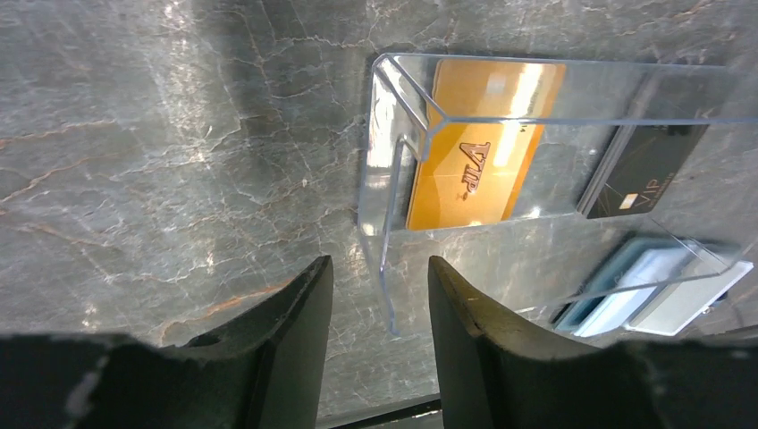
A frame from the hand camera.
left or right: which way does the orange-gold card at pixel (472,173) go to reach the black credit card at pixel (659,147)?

right

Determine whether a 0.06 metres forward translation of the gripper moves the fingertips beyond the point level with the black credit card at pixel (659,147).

no

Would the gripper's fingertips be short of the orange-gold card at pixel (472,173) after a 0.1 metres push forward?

no

